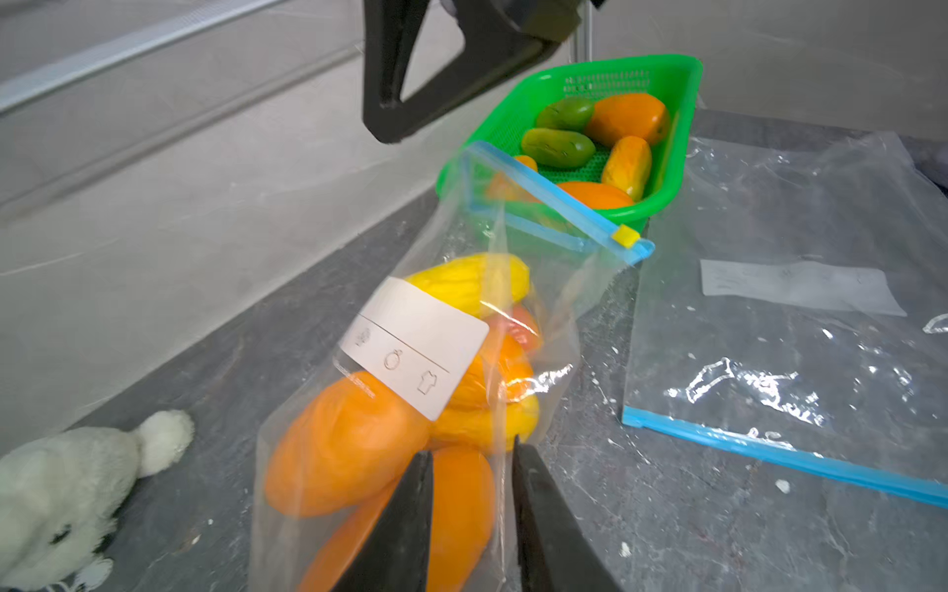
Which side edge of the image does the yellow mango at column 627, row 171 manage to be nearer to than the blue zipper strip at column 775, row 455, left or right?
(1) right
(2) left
2
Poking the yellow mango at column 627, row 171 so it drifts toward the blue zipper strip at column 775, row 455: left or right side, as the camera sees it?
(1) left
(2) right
1
